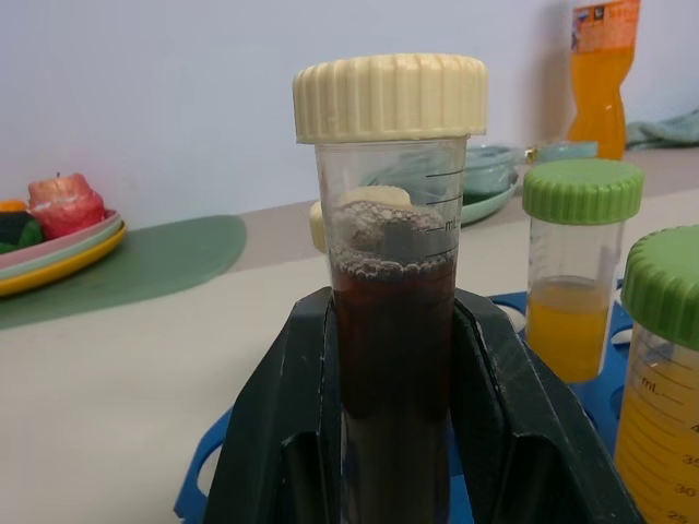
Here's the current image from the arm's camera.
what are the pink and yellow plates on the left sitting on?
they're stacked on a flat green mat.
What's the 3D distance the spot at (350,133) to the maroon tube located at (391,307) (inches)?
Approximately 1.2 inches.
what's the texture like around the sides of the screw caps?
they have vertical ridges all the way around.
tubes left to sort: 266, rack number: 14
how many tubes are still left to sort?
there are 266 tubes left to sort.
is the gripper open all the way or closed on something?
it's closed on a clear tube with dark liquid in it.
